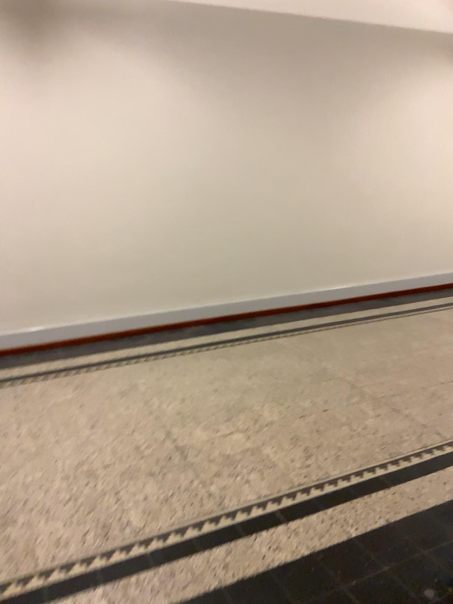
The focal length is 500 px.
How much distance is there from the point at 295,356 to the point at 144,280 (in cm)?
167

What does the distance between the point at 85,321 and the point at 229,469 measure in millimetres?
2584

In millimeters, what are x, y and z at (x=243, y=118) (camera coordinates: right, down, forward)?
(174, -1766, 4996)

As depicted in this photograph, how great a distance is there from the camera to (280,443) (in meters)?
2.86

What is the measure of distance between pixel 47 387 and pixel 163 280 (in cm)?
166

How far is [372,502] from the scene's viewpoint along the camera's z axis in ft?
7.70

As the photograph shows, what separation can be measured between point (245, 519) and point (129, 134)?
139 inches

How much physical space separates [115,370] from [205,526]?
2034 millimetres

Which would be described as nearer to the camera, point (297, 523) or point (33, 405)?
point (297, 523)

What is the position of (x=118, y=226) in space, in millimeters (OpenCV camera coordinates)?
(-1007, -644, 4695)

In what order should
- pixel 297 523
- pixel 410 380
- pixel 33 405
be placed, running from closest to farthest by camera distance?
pixel 297 523 < pixel 33 405 < pixel 410 380

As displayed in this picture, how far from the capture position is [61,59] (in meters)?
4.19

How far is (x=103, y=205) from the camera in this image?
460cm

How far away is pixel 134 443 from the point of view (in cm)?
289

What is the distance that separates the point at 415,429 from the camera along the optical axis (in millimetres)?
3004

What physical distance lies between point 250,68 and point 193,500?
410 cm

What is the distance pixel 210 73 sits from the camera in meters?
4.77

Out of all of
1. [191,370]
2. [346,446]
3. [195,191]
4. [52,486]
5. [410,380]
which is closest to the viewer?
[52,486]

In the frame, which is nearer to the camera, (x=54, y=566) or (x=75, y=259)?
(x=54, y=566)

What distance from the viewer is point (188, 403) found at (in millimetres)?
3404

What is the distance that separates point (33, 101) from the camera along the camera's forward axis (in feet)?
13.7

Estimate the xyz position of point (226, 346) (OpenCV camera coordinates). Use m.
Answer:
(0.01, 0.47, 4.54)

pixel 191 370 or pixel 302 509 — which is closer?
pixel 302 509
